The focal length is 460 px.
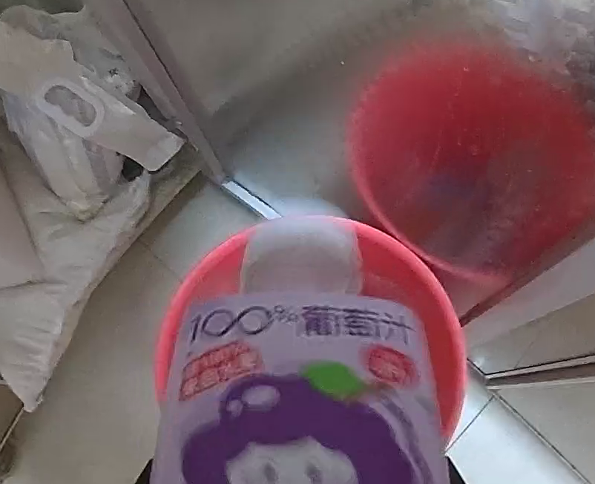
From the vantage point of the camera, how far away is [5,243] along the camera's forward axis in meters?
0.373

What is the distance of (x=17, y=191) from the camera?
40.4 cm

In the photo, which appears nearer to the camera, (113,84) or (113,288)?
(113,84)

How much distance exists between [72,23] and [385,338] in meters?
0.372

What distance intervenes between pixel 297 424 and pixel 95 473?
1.856 feet

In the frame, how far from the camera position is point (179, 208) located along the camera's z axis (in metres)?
0.585

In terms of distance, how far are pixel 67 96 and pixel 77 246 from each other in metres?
0.167

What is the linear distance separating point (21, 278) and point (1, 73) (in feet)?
0.687

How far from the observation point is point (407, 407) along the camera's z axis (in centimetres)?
8.1

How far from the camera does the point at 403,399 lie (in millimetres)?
82

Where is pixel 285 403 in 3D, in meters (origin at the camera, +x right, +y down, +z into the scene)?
(-0.002, 0.030, 0.079)

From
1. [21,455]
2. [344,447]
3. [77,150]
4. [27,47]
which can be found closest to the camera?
[344,447]

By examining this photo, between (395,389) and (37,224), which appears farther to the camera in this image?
(37,224)

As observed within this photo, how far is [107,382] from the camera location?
53.5 cm

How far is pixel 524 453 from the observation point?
0.466 meters

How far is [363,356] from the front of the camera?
0.281 feet

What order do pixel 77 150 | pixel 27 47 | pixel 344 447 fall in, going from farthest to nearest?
pixel 77 150 → pixel 27 47 → pixel 344 447

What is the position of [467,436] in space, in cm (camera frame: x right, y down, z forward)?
(20.9, 22.7, 48.1)

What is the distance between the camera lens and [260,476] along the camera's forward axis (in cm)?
7.1

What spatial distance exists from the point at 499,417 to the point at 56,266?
0.547 m

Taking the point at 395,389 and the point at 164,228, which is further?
the point at 164,228

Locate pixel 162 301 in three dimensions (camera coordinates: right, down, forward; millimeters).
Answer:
(-173, 72, 560)
